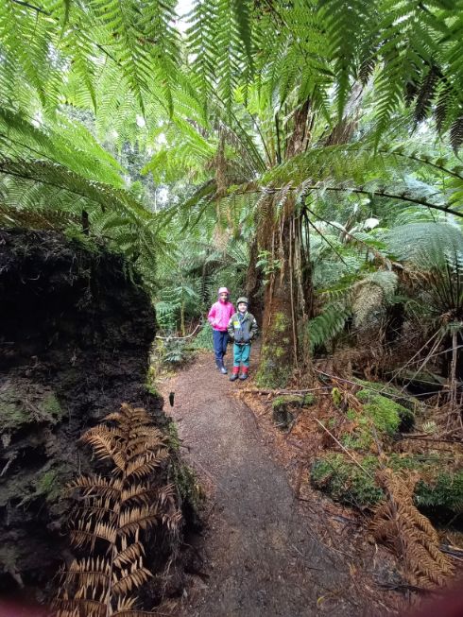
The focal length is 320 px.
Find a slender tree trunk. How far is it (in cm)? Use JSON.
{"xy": [291, 265], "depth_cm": 416.4}
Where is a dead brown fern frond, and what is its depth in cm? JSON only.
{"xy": [115, 518], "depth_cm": 159.2}
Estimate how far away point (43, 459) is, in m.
1.64
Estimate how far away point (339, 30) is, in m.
0.95
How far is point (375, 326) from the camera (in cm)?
453.0
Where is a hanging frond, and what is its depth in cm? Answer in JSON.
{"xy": [409, 534], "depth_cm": 201.7}
